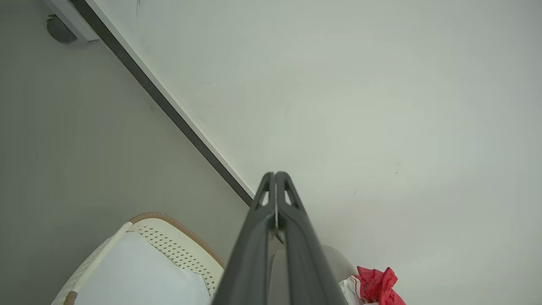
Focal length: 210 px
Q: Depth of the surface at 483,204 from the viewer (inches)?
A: approximately 30.2 in
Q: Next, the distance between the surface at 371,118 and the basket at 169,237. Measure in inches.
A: approximately 25.5 in
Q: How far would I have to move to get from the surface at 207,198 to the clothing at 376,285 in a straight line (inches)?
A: approximately 22.9 in
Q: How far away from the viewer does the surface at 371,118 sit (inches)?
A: approximately 25.5 in
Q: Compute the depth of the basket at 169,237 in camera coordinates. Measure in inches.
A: approximately 17.2 in
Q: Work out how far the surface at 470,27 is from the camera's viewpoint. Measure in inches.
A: approximately 19.2 in
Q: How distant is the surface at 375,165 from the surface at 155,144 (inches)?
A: approximately 29.3 in
